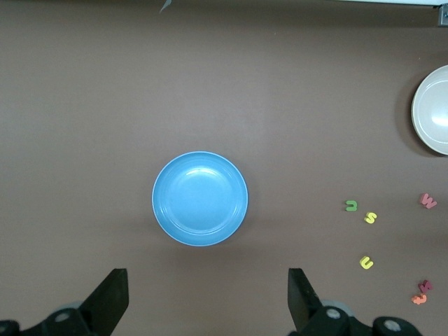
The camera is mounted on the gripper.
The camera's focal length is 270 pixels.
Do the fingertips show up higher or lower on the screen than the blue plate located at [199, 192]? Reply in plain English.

The fingertips are lower in the frame.

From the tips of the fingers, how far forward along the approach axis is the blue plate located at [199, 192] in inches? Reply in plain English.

Only counting the approach direction, the blue plate located at [199, 192] is forward of the fingertip plane by 16.3 in.

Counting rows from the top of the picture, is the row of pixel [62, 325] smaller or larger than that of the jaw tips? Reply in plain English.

The row number is larger for pixel [62, 325].

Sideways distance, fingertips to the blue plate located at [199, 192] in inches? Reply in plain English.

The left-right offset of the blue plate located at [199, 192] with respect to the end effector is 1.8 in left.

